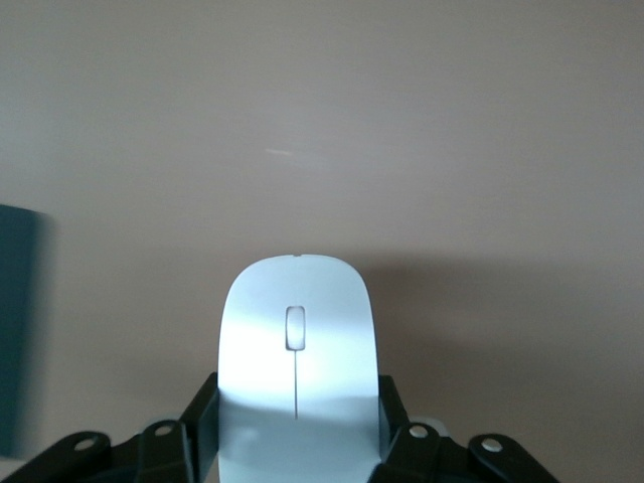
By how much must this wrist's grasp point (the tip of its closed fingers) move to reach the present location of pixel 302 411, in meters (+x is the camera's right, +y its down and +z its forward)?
(0.003, -0.006, -0.031)

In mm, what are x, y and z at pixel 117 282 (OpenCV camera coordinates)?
(-158, 28, 294)

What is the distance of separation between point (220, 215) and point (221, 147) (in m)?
0.048

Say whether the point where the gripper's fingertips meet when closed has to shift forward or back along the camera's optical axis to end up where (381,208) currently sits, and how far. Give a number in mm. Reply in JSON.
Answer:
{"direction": "forward", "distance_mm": 100}

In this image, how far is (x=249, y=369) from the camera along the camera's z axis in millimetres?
138

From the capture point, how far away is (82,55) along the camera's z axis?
276 millimetres

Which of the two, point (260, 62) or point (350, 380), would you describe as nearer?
point (350, 380)

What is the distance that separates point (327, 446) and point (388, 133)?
0.638ft

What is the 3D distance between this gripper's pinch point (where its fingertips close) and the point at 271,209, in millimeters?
142

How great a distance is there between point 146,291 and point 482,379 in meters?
0.252

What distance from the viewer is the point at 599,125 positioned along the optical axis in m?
0.241

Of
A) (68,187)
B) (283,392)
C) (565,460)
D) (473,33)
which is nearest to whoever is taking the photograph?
(283,392)

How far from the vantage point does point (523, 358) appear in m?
0.264

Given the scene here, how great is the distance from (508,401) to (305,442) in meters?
0.196

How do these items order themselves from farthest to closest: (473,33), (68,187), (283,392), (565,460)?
(68,187) → (565,460) → (473,33) → (283,392)

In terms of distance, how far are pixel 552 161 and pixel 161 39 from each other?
274 millimetres

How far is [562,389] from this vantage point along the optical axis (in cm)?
26.2

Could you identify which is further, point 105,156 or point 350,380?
point 105,156

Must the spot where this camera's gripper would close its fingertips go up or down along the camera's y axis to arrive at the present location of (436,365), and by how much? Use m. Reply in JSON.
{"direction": "down", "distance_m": 0.022}

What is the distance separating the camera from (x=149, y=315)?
11.59 inches

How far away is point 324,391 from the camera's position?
0.442 ft

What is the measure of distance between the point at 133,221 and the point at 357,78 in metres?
0.190

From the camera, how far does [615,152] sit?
0.793 ft

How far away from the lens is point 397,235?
26.5 cm

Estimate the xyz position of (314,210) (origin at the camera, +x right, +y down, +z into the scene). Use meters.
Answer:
(-0.007, -0.024, 0.270)

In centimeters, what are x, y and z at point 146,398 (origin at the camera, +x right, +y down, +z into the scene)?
(-14.0, 12.0, 30.3)
